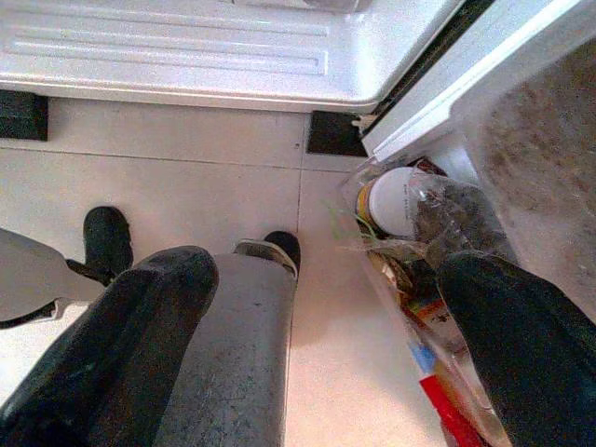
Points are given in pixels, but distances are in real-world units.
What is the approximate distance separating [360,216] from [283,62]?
247 millimetres

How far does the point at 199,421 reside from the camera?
3.77 inches

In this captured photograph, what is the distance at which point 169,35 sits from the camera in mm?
521

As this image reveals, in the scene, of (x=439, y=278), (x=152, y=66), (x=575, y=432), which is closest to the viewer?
(x=575, y=432)

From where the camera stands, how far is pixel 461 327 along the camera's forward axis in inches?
3.62

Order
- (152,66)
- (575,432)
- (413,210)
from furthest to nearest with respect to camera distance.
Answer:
(152,66) → (413,210) → (575,432)

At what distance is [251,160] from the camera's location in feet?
2.017

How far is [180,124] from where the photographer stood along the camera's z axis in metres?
0.603

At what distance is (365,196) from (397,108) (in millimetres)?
105

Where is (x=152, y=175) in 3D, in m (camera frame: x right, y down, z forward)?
(-0.237, -0.072, 0.612)

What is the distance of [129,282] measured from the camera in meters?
0.072

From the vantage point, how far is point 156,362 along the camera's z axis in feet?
0.230

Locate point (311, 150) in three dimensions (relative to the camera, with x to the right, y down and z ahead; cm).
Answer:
(2.1, -11.2, 60.6)

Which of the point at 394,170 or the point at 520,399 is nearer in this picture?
the point at 520,399

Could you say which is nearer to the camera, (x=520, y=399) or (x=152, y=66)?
(x=520, y=399)

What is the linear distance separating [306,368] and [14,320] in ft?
1.369

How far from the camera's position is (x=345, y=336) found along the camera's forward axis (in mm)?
623

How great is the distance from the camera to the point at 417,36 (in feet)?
1.172

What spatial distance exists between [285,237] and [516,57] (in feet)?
1.406

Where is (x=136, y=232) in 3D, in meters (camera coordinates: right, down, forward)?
(-0.264, 0.020, 0.613)

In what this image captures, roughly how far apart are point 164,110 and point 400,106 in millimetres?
381

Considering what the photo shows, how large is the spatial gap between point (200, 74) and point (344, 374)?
518 millimetres

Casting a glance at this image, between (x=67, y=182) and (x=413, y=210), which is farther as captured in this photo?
(x=67, y=182)
